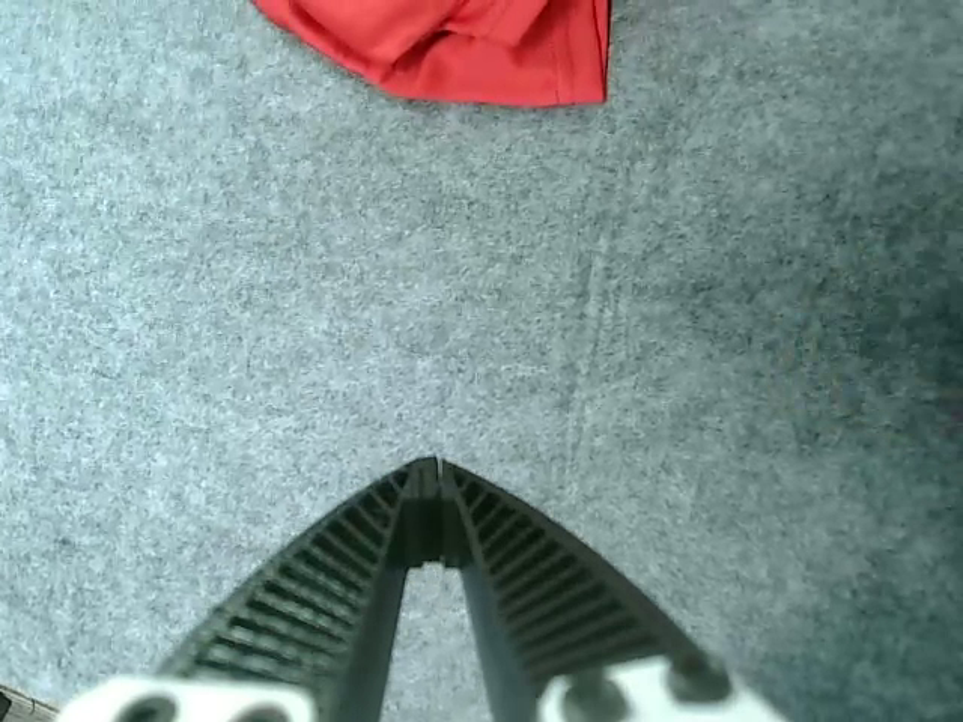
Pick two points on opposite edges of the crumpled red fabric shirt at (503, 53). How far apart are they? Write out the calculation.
True size ≈ 11.5 cm
Opposite edges: (321, 53), (607, 53)
Size in pixels = 607 - 321 = 286 px
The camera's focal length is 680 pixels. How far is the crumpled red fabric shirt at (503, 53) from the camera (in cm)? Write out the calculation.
Distance from the camera = focal length · true size / size in pixels = 680 · 11.5 / 286 = 27.3 cm
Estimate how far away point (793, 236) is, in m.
0.242
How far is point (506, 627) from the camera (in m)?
0.091
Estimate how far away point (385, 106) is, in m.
0.280
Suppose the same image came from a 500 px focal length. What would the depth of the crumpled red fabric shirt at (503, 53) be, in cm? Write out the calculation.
Distance from the camera = focal length · true size / size in pixels = 500 · 11.5 / 286 = 20.1 cm
